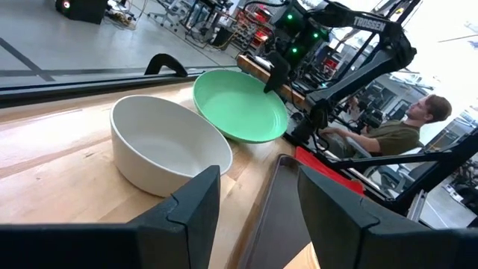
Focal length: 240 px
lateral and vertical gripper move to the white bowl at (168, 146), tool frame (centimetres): 13 left, 9 down
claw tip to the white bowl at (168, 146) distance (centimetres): 31
